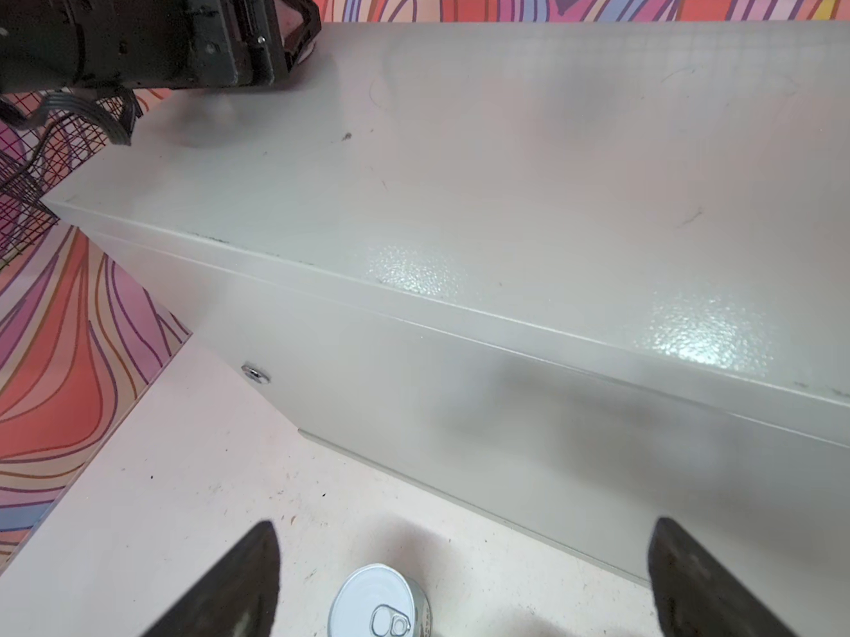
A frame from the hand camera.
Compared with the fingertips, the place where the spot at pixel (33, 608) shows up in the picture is lower.
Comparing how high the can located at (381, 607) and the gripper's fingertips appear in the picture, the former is lower.
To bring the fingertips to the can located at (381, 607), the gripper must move 59 millimeters to the left, 287 millimeters down and 150 millimeters forward.
